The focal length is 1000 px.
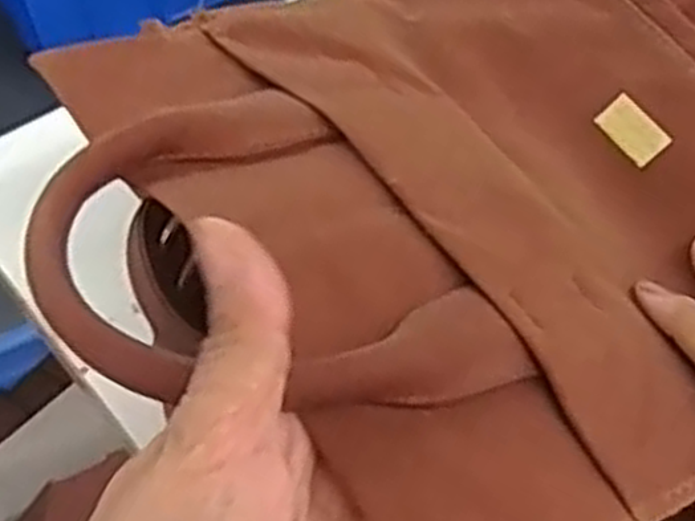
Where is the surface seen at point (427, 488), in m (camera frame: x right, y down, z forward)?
(0.020, 0.057, 0.248)

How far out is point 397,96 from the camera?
0.360 m

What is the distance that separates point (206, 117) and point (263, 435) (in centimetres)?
12.9

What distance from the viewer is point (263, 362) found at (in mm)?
232

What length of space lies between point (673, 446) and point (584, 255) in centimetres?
7.4

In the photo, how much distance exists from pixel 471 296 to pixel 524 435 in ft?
0.159

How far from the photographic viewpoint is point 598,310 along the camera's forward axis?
0.307 metres

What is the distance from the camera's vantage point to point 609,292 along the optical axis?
1.031 feet

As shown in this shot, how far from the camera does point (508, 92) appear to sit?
38.8 centimetres

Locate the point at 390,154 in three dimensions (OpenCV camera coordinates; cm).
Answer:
(1.5, -3.4, 32.8)

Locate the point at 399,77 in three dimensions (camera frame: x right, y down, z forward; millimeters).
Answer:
(20, -66, 372)

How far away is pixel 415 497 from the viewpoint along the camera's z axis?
0.810 feet

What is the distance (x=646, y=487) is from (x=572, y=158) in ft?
0.479

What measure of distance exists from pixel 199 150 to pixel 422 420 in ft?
0.381

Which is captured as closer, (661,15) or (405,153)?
(405,153)

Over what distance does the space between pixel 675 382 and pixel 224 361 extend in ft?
0.472

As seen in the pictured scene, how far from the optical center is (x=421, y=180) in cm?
32.1

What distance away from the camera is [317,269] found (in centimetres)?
29.0

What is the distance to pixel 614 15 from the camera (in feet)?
1.293
